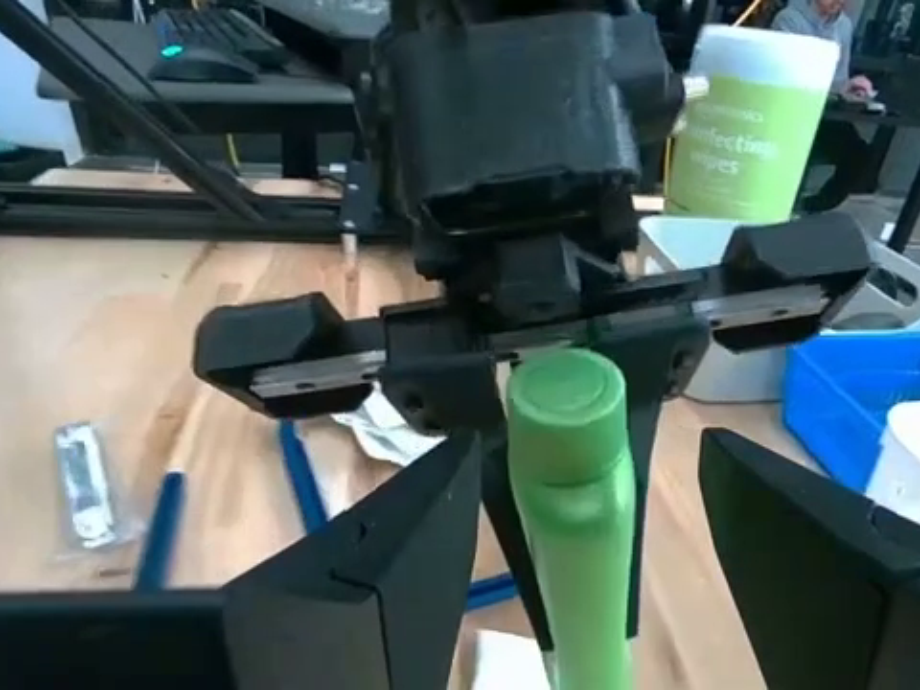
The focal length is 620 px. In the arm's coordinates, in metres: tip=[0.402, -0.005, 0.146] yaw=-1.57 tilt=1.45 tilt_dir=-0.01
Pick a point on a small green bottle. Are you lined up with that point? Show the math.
Small green bottle: pixel (570, 449)
Going straight down, the gripper lands at: (600, 450)
Gap right in the image ≈ -0.006 m
Gap up in the image ≈ -0.003 m
Image right, in the arm's axes = (cos(yaw), sin(yaw)) = (cos(-1.57), sin(-1.57)) = (0.001, -1.000)
Image up, in the arm's axes = (-sin(yaw), cos(yaw)) = (1.000, 0.001)
Move = gap right * image right + gap up * image up = -0.006 * (0.001, -1.000) + (-0.003) * (1.000, 0.001) = (-0.003, 0.006) m
New position = tip + move = (0.402, -0.005) + (-0.003, 0.006) = (0.399, 0.001) m
Length of the move = sqrt((-0.003)^2 + 0.006^2) = 0.007 m
Lined up (within 0.02 m)? 0.007 < 0.02, so yes
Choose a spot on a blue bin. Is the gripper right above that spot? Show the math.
Blue bin: pixel (855, 374)
Going straight down, the gripper lands at: (600, 450)
Gap right in the image ≈ 0.204 m
Gap up in the image ≈ 0.259 m
Image right, in the arm's axes = (cos(yaw), sin(yaw)) = (cos(-1.57), sin(-1.57)) = (0.001, -1.000)
Image up, in the arm's axes = (-sin(yaw), cos(yaw)) = (1.000, 0.001)
Move = gap right * image right + gap up * image up = 0.204 * (0.001, -1.000) + 0.259 * (1.000, 0.001) = (0.259, -0.204) m
New position = tip + move = (0.402, -0.005) + (0.259, -0.204) = (0.661, -0.209) m
Length of the move = sqrt(0.259^2 + (-0.204)^2) = 0.330 m
Lined up (within 0.02 m)? 0.330 >= 0.02, so no
